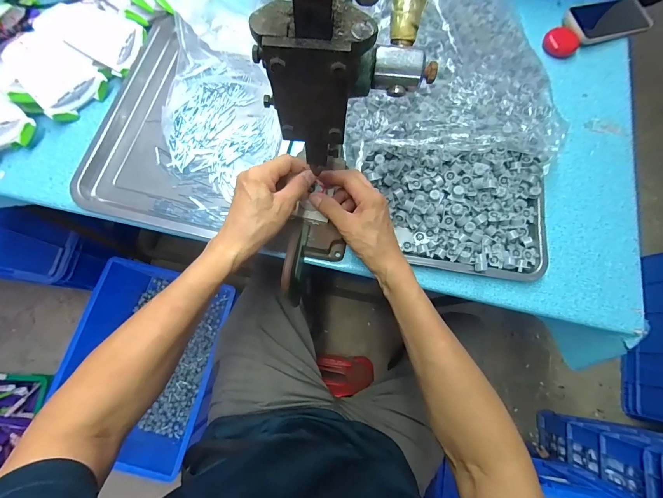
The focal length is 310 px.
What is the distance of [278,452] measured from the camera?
35.8 cm

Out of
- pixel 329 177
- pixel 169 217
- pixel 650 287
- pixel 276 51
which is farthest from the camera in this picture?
pixel 650 287

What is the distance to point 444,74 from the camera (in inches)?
19.69

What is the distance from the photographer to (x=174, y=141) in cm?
48.2

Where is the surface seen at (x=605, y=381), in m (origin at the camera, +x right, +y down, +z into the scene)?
(0.938, 0.453, 1.070)

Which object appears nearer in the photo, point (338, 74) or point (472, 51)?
point (338, 74)

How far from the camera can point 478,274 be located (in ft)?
1.45

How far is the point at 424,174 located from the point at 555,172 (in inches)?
8.80

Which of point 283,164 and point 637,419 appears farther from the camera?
point 637,419

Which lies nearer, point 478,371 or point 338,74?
point 338,74

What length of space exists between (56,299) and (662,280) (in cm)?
208.7

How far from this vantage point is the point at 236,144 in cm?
49.2

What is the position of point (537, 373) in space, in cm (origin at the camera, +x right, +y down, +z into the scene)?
(72.8, 44.1, 110.5)

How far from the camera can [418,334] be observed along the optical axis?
351 millimetres

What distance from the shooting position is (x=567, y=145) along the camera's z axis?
0.51 m

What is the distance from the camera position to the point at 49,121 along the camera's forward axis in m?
0.49

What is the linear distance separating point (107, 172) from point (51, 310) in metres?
0.96

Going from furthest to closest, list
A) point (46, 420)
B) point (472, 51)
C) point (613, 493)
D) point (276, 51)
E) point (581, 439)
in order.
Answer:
point (581, 439) → point (613, 493) → point (472, 51) → point (46, 420) → point (276, 51)

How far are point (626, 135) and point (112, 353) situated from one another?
77.8cm

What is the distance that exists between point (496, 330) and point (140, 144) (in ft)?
3.96

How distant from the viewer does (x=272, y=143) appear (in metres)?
0.50

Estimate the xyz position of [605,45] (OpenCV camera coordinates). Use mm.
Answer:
(494, -366, 562)

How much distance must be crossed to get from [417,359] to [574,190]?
37.8cm
